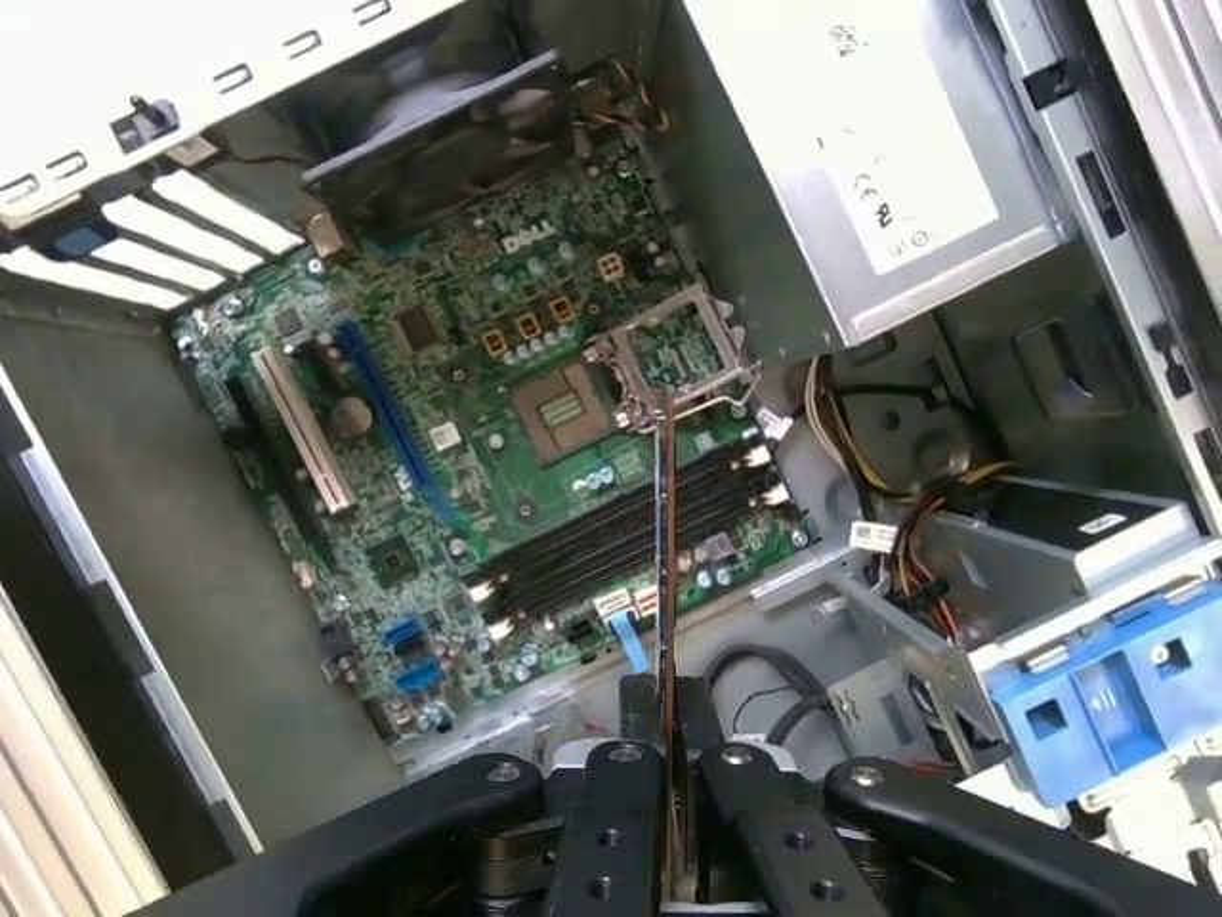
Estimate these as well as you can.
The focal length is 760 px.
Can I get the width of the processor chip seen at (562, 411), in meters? 0.040 meters
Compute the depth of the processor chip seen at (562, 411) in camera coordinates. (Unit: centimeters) 37.7 centimeters
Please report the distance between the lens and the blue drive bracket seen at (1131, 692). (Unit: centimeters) 23.7 centimeters
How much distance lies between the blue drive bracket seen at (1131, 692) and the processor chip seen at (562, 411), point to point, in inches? 10.1 inches
